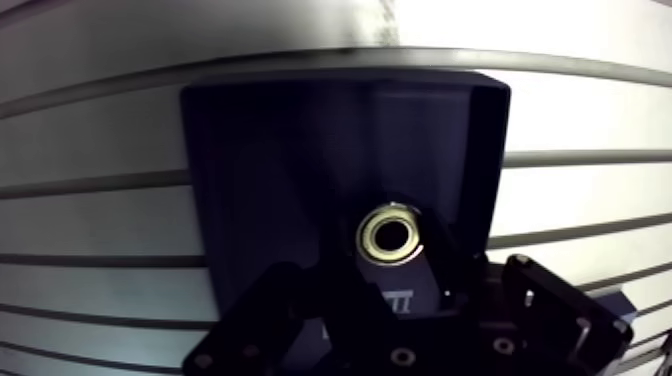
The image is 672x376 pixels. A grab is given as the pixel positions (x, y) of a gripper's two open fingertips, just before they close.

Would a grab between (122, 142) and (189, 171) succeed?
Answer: No

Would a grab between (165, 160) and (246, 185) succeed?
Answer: Yes

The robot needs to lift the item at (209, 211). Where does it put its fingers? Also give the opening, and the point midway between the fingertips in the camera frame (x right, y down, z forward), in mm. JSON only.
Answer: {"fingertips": [[169, 149], [240, 183]], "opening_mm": 35, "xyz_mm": [-52, -11, 164]}

